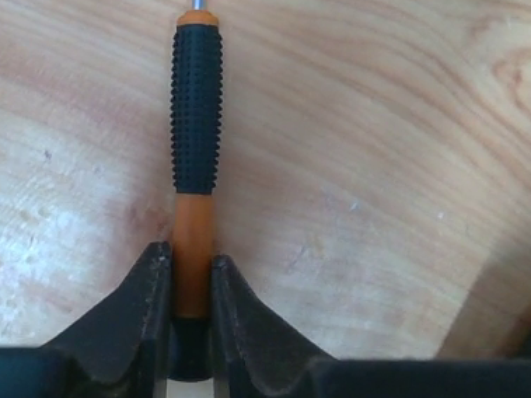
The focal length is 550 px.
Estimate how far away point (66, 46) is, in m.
0.15
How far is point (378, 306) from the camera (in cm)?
15.6
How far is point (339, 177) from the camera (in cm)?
15.2
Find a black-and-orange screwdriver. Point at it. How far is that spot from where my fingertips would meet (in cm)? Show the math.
Where the fingertips would meet: pixel (192, 265), depth ≈ 14.9 cm
Black-and-orange screwdriver: pixel (196, 69), depth ≈ 13.8 cm
Ahead = object depth - fingertip depth = 13.8 - 14.9 = -1.1 cm
Right of the fingertips ≈ 0.1 cm
Down from the fingertips ≈ -5.1 cm
Straight-line distance = √(ahead² + right² + down²) = √((-1.1)² + 0.1² + (-5.1)²) = 5.2 cm
